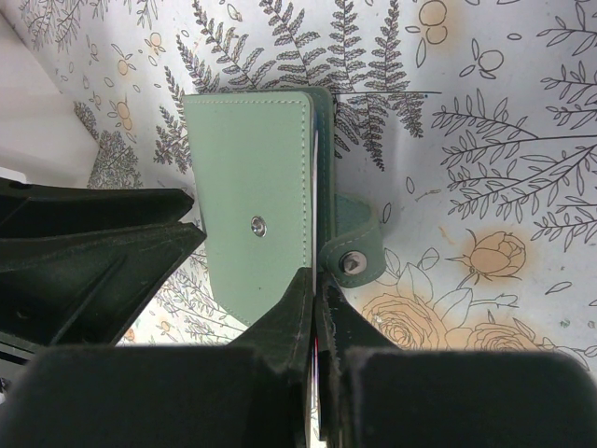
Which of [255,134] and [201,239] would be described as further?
[201,239]

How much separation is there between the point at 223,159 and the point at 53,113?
16.0 cm

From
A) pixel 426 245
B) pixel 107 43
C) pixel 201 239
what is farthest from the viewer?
pixel 107 43

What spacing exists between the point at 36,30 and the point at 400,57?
0.246 m

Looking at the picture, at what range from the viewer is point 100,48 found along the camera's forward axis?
9.13 inches

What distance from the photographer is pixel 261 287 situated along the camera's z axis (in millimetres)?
179

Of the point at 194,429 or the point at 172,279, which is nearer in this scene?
the point at 194,429

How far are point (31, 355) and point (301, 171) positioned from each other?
14.0 cm

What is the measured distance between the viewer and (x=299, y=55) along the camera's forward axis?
160mm

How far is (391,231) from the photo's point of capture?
0.523 ft

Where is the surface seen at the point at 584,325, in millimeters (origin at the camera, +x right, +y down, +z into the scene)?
(95, 34, 128)

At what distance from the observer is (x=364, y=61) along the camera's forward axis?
0.145 meters

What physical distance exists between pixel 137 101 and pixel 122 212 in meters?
0.064

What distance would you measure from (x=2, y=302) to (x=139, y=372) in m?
0.177

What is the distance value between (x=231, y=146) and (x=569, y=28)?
122 millimetres

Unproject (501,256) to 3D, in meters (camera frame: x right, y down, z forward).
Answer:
(0.071, 0.011, 0.137)

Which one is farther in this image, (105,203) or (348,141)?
(105,203)

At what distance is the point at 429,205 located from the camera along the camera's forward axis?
0.482 ft

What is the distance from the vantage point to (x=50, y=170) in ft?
0.815

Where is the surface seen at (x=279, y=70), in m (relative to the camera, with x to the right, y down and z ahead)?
(-0.008, -0.063, 0.168)

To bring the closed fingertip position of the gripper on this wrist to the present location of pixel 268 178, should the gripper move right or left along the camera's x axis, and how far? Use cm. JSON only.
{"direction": "left", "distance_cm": 1.8}

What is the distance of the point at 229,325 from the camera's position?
0.242 meters

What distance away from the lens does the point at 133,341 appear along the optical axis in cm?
32.3

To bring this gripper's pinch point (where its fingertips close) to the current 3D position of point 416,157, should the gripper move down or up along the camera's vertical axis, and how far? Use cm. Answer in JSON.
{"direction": "up", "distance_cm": 4.4}

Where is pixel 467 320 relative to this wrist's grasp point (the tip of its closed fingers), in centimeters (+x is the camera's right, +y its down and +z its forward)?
(5.9, 1.7, 0.3)

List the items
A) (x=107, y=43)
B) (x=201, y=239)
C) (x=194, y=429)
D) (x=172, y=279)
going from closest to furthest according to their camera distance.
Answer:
(x=194, y=429) < (x=201, y=239) < (x=107, y=43) < (x=172, y=279)

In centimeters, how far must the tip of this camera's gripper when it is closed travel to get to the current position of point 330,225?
2.0
